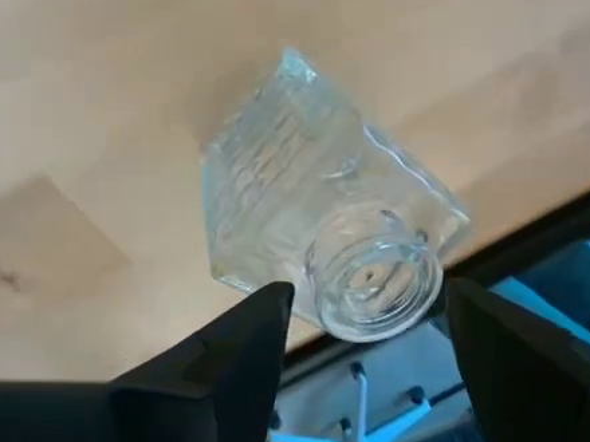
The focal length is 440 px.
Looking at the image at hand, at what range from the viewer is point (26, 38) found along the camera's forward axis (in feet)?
0.391

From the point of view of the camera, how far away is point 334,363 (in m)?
0.208

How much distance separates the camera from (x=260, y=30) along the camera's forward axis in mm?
128

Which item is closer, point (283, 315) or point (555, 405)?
point (555, 405)

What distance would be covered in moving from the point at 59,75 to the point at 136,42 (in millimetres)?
23

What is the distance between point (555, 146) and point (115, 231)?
0.560 ft

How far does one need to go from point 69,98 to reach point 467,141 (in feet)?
0.438

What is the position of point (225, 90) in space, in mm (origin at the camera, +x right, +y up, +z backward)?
(-21, 40, -135)

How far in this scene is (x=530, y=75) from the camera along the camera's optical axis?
15.0 cm

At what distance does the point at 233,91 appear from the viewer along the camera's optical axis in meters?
0.136

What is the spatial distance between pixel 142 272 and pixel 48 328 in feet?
0.143

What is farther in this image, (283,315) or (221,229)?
(221,229)

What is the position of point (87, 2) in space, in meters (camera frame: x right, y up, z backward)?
(-0.054, 0.058, -0.117)

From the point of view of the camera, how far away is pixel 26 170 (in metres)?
0.138

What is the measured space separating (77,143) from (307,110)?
0.072 metres

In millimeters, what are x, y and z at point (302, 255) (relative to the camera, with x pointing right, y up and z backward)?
(3, -12, -159)

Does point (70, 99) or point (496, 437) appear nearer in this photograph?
point (496, 437)

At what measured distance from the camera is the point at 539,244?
0.630 ft

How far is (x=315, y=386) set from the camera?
0.213m

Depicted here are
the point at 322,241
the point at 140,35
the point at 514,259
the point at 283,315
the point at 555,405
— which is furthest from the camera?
the point at 514,259

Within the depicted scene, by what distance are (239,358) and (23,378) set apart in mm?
156

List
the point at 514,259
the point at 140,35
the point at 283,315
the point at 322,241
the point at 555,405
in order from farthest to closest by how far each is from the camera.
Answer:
the point at 514,259
the point at 322,241
the point at 140,35
the point at 283,315
the point at 555,405

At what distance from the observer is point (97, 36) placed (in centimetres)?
12.2
